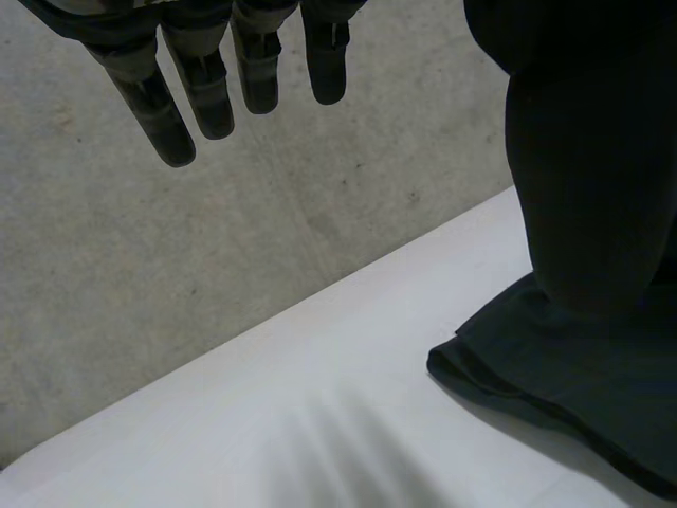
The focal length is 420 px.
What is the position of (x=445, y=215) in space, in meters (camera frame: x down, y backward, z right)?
(-0.082, -0.802, 0.205)

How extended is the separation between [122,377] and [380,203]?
517 mm

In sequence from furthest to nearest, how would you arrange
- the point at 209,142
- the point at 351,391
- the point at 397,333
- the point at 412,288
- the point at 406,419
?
the point at 209,142, the point at 412,288, the point at 397,333, the point at 351,391, the point at 406,419

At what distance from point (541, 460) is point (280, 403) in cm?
26.4

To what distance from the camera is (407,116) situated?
75.8 cm

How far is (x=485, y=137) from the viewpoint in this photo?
2.669 feet

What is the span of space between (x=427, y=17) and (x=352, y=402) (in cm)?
69.8

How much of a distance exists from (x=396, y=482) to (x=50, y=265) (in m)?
0.584

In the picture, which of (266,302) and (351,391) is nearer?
(351,391)

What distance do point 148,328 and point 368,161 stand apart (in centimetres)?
46.3

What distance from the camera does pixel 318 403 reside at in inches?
15.66

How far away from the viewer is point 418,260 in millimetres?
652

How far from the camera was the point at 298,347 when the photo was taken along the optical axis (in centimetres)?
54.2

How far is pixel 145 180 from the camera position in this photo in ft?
2.074

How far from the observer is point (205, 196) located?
66.2 cm

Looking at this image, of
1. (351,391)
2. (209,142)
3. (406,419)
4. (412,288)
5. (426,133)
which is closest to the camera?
(406,419)

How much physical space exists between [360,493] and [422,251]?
46.6cm

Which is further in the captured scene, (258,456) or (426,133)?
(426,133)

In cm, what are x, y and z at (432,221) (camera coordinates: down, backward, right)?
(-6.9, -79.5, 17.7)

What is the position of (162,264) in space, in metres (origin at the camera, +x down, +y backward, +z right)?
(0.010, -0.652, -0.279)

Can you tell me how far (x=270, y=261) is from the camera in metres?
0.705

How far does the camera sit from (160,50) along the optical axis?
619mm

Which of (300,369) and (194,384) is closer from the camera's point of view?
(300,369)
